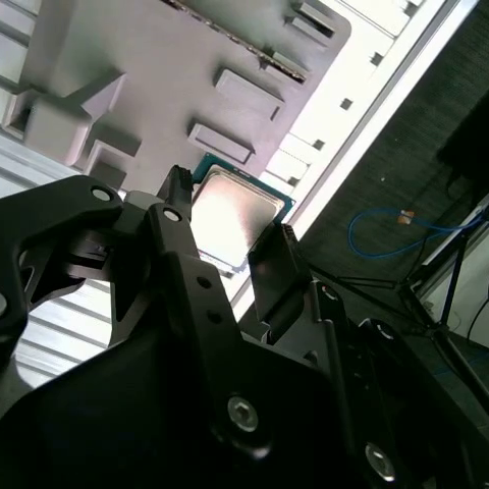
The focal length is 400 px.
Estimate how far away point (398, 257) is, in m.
1.396
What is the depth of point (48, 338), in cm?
47.7
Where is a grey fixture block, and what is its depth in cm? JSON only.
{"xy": [246, 94], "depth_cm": 32.3}
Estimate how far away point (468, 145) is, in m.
1.160
